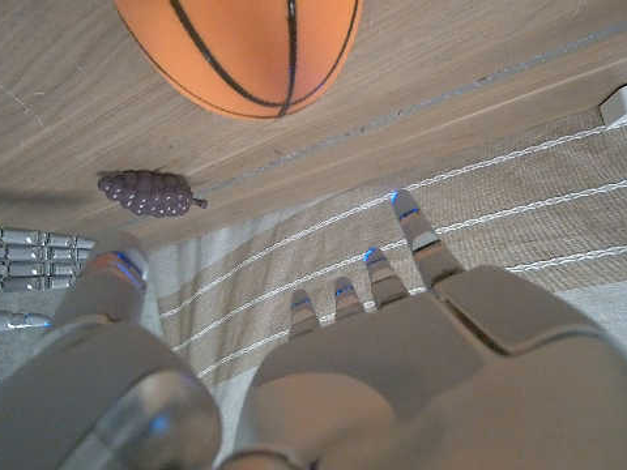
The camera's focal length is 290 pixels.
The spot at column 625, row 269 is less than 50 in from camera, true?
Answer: Yes
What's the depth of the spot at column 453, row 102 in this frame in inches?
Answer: Roughly 16.6 in
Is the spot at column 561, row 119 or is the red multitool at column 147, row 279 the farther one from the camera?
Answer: I'd need a view that shows the red multitool, and this one doesn't.
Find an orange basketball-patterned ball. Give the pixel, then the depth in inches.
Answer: column 241, row 51, 5.0 in
